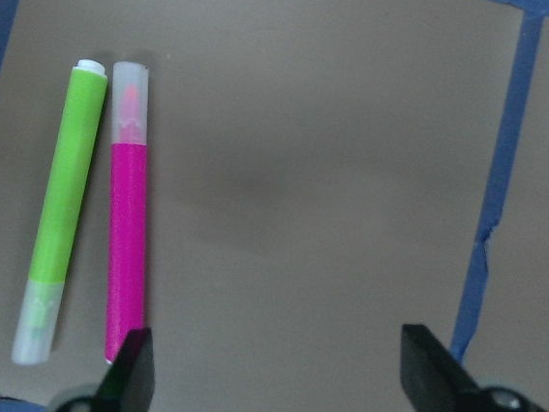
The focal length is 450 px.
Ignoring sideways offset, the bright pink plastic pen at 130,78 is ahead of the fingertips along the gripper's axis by 50 mm.
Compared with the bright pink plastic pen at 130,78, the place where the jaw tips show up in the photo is lower.
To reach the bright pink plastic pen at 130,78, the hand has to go left.
